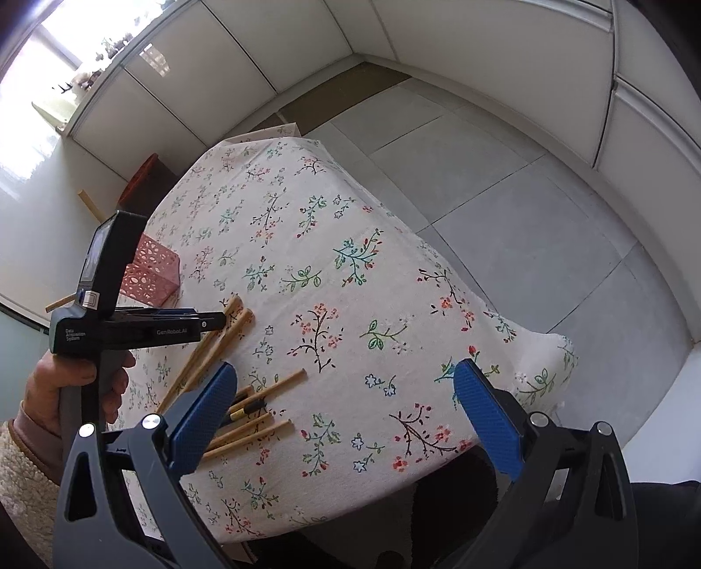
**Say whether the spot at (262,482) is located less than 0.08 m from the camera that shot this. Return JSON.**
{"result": false}

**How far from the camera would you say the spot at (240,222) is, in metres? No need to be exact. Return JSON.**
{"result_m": 0.33}

